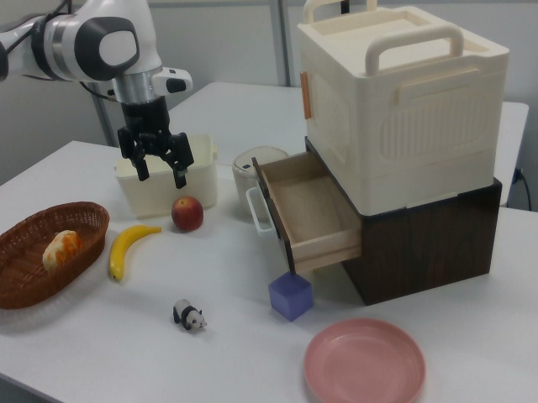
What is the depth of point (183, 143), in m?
0.876
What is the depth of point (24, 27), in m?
0.744
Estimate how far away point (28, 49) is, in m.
0.742
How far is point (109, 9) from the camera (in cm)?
73.8
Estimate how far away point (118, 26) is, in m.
0.732
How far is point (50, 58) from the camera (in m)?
0.729
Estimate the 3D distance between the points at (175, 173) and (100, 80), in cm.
21.9
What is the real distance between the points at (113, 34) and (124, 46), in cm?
2.6
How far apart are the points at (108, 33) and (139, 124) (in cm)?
17.7
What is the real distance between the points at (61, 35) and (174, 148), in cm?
24.8
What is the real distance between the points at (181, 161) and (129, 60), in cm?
19.5
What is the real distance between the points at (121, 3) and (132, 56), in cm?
7.8
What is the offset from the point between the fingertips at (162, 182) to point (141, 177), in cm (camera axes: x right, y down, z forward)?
-4.2, -1.0, 1.2
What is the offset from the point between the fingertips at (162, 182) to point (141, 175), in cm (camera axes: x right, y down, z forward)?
-4.2, -1.3, 1.1
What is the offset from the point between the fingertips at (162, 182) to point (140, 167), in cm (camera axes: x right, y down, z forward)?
-4.2, -2.9, 0.5
